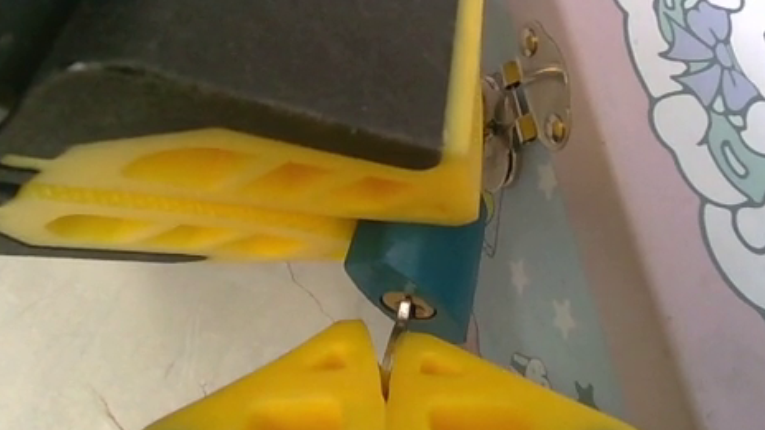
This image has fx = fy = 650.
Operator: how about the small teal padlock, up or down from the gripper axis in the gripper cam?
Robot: Up.
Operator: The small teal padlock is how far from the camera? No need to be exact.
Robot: Approximately 0.09 m.
